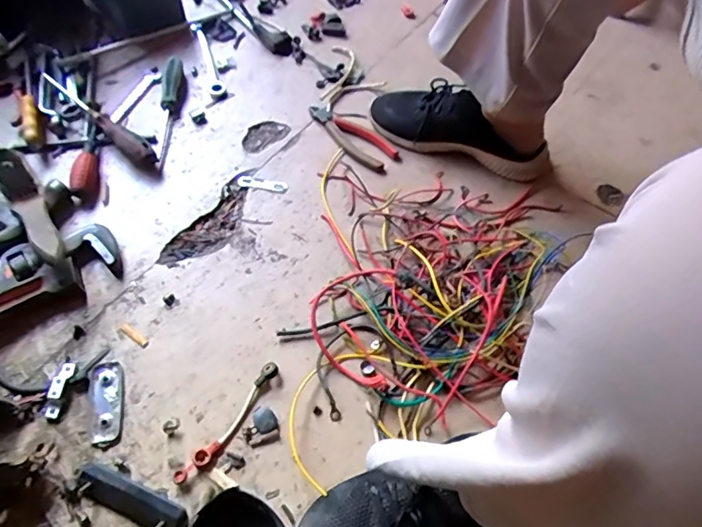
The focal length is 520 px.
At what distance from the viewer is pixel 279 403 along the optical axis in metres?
0.54

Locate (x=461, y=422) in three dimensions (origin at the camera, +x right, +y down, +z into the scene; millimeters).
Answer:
(112, 161, 522)

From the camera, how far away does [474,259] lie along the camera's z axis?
2.012 ft

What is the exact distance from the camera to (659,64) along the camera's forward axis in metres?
0.84

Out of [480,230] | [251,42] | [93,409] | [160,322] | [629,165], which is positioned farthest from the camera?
[251,42]

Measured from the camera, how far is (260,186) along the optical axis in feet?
2.23

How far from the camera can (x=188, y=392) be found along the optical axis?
53.8 centimetres

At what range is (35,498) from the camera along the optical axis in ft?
1.59

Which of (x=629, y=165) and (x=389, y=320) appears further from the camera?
(x=629, y=165)

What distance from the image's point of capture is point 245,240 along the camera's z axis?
0.64 metres

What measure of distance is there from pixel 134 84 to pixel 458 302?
1.916 feet

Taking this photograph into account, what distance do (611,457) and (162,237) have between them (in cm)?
58.8

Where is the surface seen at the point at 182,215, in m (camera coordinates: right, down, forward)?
(-0.212, -0.061, 0.651)

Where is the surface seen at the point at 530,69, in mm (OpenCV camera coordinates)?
(196, -212, 564)

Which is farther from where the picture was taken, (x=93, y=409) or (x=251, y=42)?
(x=251, y=42)

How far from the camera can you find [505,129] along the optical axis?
646mm

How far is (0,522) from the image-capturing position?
47.0 cm

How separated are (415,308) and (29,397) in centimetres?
41.3

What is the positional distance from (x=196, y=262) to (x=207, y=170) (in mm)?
145

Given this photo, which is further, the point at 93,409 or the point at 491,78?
the point at 491,78

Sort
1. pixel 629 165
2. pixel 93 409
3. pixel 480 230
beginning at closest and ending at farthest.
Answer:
pixel 93 409 → pixel 480 230 → pixel 629 165

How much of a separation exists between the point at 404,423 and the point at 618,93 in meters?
0.63

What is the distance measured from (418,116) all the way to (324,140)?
0.448ft
